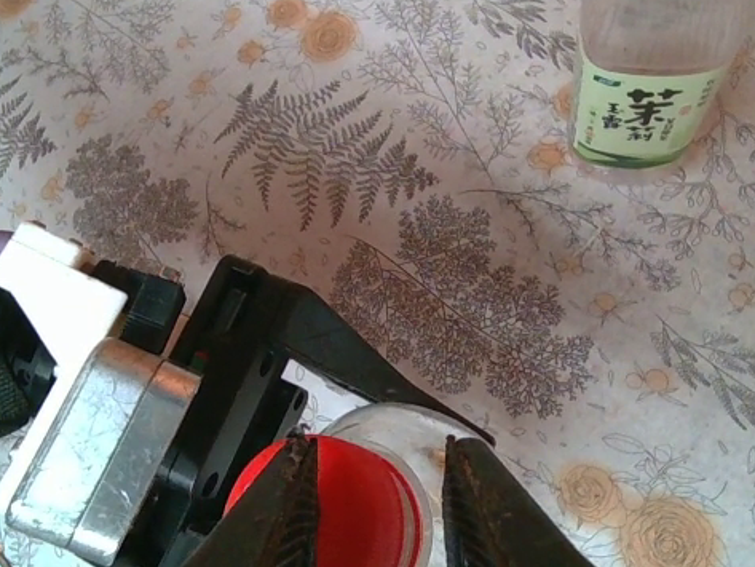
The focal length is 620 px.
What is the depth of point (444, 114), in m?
0.39
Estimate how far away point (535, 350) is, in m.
0.34
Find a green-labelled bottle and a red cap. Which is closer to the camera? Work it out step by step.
Green-labelled bottle: at (656, 26), depth ≈ 22.3 cm
Red cap: at (361, 529), depth ≈ 9.8 cm
Compare the depths: 9.8 < 22.3
Answer: red cap
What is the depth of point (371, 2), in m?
0.43
